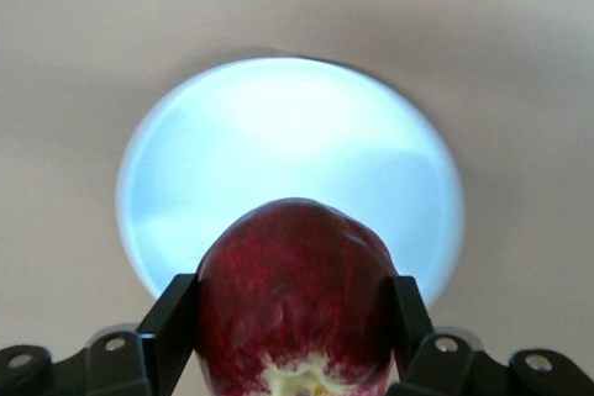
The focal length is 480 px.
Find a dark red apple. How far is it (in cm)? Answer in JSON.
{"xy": [293, 349], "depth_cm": 12.2}
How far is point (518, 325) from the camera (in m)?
0.33
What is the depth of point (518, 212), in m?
0.31
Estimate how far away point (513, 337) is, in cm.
33.7
